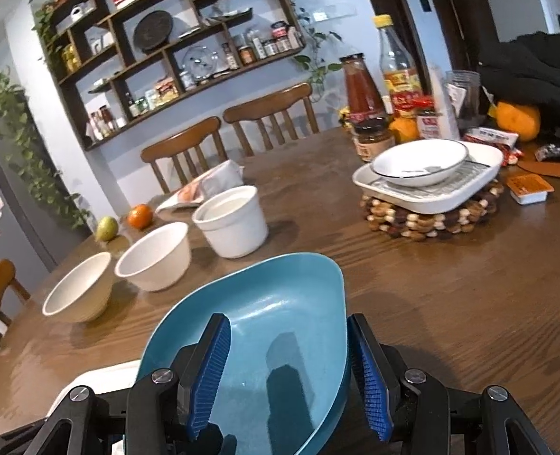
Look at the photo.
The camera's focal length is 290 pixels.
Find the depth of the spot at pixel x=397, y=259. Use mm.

approximately 246 mm

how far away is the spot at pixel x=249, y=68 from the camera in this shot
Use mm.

approximately 1206 mm

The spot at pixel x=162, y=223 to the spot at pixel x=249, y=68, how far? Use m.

approximately 0.964 m

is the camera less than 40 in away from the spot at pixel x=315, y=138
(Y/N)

Y

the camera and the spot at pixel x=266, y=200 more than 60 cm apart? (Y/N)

N

